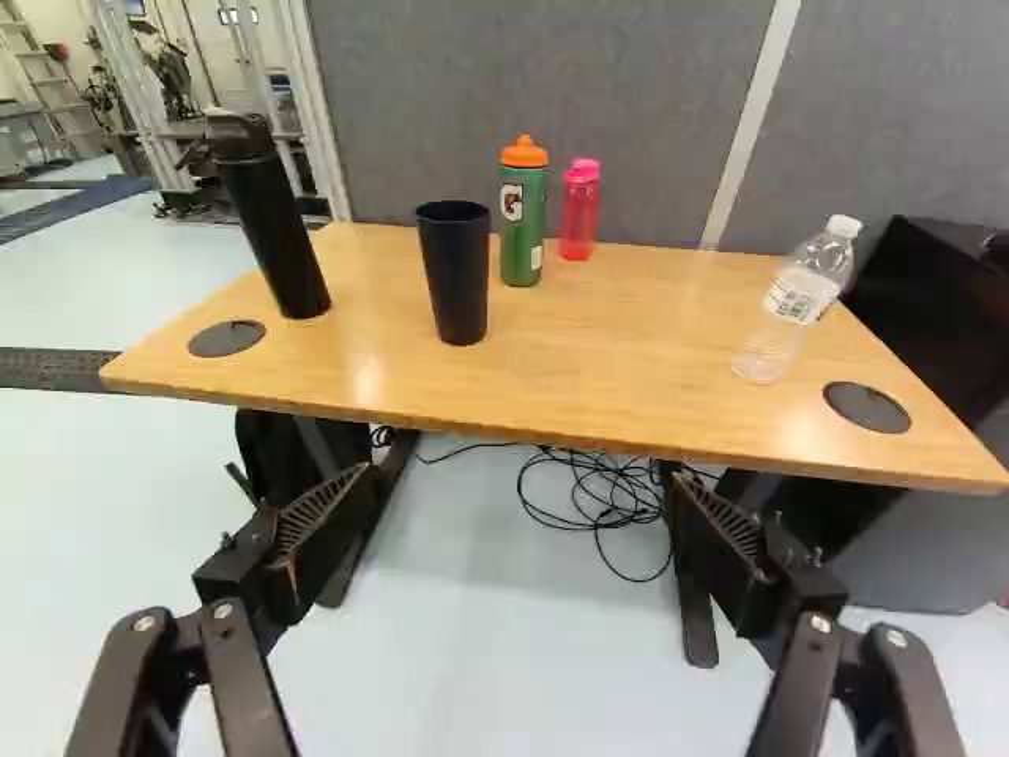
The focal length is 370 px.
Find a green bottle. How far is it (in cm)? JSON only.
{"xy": [522, 221], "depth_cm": 59.9}
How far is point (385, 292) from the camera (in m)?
0.64
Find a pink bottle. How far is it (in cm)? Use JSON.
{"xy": [580, 215], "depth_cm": 71.1}
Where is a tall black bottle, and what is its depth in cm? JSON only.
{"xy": [273, 221], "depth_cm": 48.0}
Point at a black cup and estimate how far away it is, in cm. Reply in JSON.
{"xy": [457, 276], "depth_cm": 45.8}
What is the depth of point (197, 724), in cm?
71.8
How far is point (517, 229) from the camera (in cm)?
60.6
